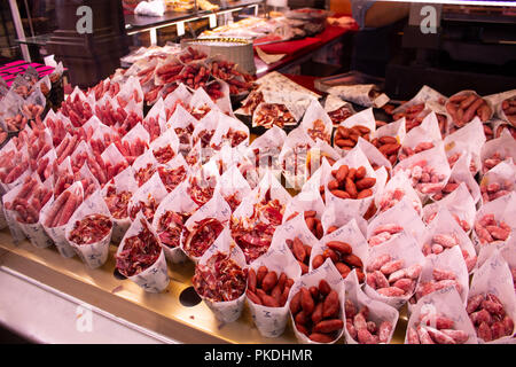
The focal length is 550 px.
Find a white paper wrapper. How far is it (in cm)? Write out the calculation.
Position in the image: (274, 314)
Opposite edges: (267, 336), (281, 243)
Apparent size = sqrt((281 - 267)^2 + (336 - 243)^2) = 94 px
Real size ≈ 17.0 cm
Depth = focal length * real size / apparent size = 550 * 17.0 / 94 = 99.5 cm
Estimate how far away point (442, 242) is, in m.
1.066
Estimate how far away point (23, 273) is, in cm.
123.4
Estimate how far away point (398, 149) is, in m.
1.373
